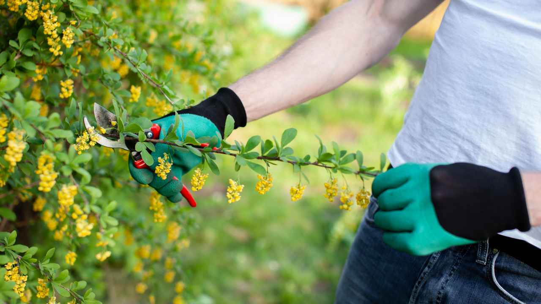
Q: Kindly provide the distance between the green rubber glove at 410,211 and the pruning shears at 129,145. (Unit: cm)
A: 32.5 cm
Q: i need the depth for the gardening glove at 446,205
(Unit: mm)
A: 751 mm
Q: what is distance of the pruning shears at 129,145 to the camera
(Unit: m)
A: 0.812 m
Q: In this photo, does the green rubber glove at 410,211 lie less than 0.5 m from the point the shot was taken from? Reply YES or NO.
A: NO
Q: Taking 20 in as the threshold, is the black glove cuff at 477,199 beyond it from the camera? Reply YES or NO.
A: YES
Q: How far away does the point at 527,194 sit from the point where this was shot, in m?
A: 0.744 m
